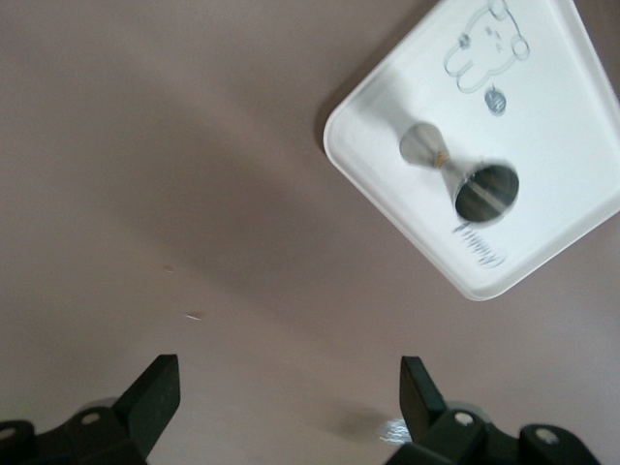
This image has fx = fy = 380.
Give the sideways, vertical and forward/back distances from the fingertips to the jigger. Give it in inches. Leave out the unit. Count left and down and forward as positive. [-4.9, -3.4, +3.8]
